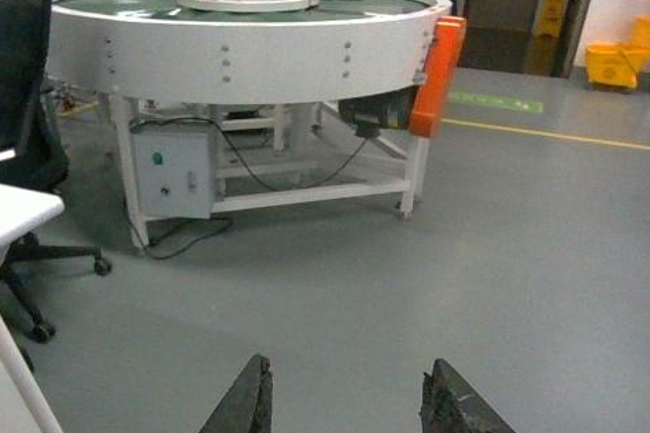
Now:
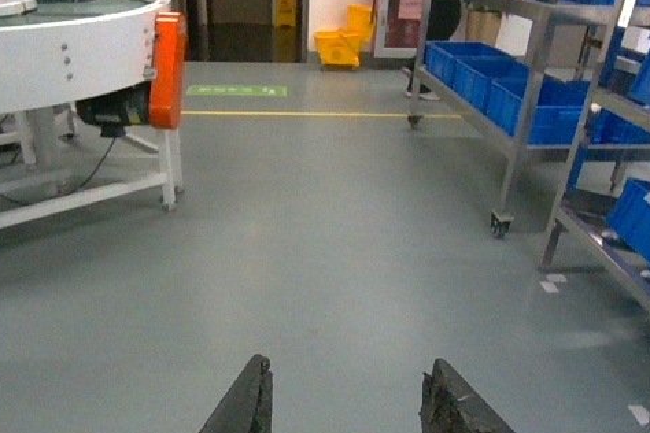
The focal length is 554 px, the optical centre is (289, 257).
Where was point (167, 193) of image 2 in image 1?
[406, 202]
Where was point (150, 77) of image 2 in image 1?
[419, 82]
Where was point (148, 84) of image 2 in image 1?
[415, 88]
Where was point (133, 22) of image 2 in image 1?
[415, 25]
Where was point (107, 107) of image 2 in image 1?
[369, 107]
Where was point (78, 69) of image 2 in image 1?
[355, 68]
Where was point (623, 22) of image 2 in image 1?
out of view
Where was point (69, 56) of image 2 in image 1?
[349, 55]
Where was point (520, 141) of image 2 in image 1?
out of view
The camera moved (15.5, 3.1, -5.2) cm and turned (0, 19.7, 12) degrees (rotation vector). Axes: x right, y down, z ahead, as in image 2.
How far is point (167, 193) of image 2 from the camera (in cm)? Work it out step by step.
Same point in image 1: (406, 202)
Lens distortion: small
Without the rotation = (406, 202) rotated by (0, -19.7, -12) degrees = (201, 200)
Shift in x = 201 - 167 = 34 px
Pixels from centre = 201 - 289 = -88 px
Depth = (focal length × move right - pixels from centre × move ahead) / shift = (554 × 15.5 - (-88) × (-5.2)) / 34 = (8587 - 457.6) / 34 = 8129.4 / 34 = 239.1 cm
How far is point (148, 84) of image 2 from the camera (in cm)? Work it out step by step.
Same point in image 1: (415, 88)
Lens distortion: small
Without the rotation = (415, 88) rotated by (0, -19.7, -12) degrees = (186, 87)
Shift in x = 186 - 148 = 38 px
Pixels from centre = 186 - 289 = -103 px
Depth = (focal length × move right - pixels from centre × move ahead) / shift = (554 × 15.5 - (-103) × (-5.2)) / 38 = (8587 - 535.6) / 38 = 8051.4 / 38 = 211.9 cm
